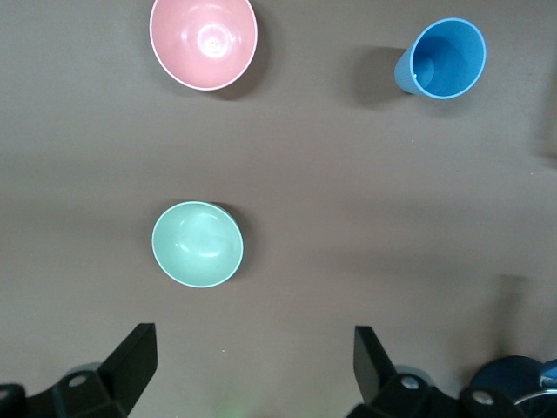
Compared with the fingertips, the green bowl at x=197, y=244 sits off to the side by 11.9 cm left.
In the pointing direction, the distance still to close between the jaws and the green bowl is 38.0 cm.
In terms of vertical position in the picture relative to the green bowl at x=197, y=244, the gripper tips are further down.
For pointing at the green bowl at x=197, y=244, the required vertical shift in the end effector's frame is down.
